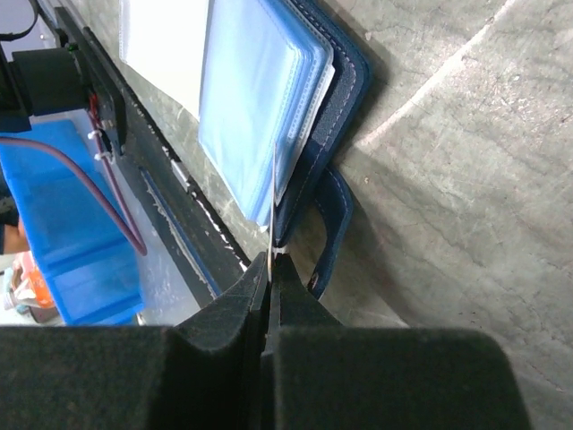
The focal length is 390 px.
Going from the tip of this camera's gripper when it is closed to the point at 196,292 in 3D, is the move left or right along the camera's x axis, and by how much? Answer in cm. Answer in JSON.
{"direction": "left", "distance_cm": 7.2}

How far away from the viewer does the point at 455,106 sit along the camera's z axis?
9.6cm

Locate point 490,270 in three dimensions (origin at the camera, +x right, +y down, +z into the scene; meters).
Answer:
(0.054, 0.015, 0.102)

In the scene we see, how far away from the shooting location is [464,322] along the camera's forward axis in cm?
11.5

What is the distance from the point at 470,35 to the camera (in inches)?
3.44

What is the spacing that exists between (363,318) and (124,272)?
489 mm

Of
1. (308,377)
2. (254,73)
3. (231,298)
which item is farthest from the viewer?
(254,73)

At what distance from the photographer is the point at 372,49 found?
0.11 meters

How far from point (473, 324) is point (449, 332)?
9.2cm

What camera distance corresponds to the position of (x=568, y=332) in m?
0.09

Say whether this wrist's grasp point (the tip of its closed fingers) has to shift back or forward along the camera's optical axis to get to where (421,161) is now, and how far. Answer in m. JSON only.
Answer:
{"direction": "back", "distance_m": 0.040}

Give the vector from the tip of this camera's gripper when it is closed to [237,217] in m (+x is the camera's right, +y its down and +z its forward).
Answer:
(-0.023, -0.017, 0.076)

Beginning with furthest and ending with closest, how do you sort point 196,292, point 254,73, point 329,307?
1. point 196,292
2. point 329,307
3. point 254,73

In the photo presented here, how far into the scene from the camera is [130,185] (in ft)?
1.39

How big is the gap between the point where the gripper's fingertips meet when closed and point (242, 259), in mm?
94

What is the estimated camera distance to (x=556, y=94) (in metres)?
0.08

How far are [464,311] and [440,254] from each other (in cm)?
1.8

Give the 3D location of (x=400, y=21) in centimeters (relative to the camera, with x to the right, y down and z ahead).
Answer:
(3.0, -5.1, 10.1)

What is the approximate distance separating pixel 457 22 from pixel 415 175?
40 millimetres

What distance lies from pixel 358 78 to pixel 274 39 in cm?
3.3

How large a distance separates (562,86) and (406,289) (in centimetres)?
7.6

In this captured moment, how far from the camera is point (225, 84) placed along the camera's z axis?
162mm

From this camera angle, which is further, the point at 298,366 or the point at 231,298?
the point at 231,298

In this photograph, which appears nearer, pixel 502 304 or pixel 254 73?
pixel 502 304

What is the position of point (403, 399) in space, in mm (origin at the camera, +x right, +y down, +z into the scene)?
(9, 14, 29)

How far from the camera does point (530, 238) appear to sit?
0.09 meters

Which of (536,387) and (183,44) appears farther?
(183,44)
